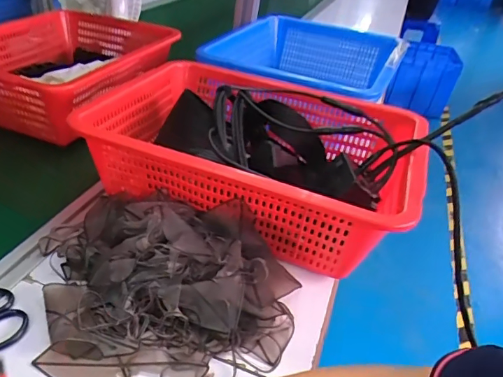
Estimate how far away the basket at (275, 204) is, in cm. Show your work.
Edge pixels: (67, 122), (423, 202)
Real size ≈ 46.4 cm
Size in the image = √((423 − 67)² + (202 − 122)²) = 365 px
Focal length ≈ 440 px
Distance from the camera = focal length × real size / size in the image = 440 × 46.4 / 365 = 55.9 cm
